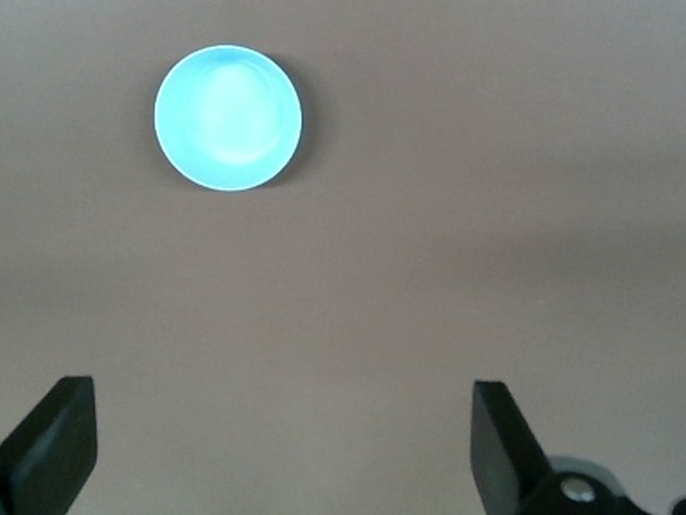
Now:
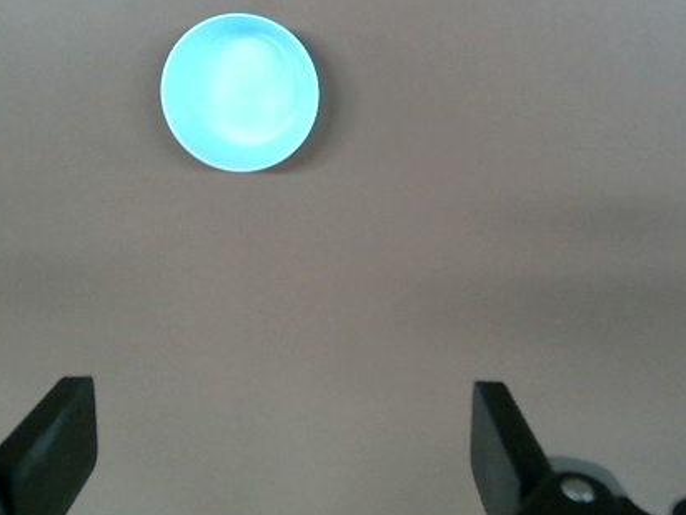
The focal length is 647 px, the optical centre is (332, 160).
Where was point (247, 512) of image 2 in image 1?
[266, 500]
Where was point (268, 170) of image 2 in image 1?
[259, 187]
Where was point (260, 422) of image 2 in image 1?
[271, 417]
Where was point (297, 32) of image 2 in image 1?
[276, 57]
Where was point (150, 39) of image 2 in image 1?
[140, 72]
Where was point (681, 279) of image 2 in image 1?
[650, 255]
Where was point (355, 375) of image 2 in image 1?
[356, 367]
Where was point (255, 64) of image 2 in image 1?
[239, 88]
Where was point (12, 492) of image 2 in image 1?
on the gripper
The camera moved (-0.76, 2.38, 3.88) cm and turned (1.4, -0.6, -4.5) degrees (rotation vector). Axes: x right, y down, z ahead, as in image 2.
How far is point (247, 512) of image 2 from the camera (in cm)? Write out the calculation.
In image 1: (266, 500)
Lens distortion: small
With the camera's turn undone = (266, 500) rotated by (-1.4, 0.6, 4.5) degrees = (245, 514)
Parallax in x = 245 - 247 = -2 px, too small to triangulate
Depth by eye ≈ 59.4 cm
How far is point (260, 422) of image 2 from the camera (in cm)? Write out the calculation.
In image 1: (271, 417)
Lens distortion: small
With the camera's turn undone = (271, 417) rotated by (-1.4, 0.6, 4.5) degrees = (256, 430)
Parallax in y = 430 - 422 = 8 px, too small to triangulate
Depth by eye ≈ 57.7 cm
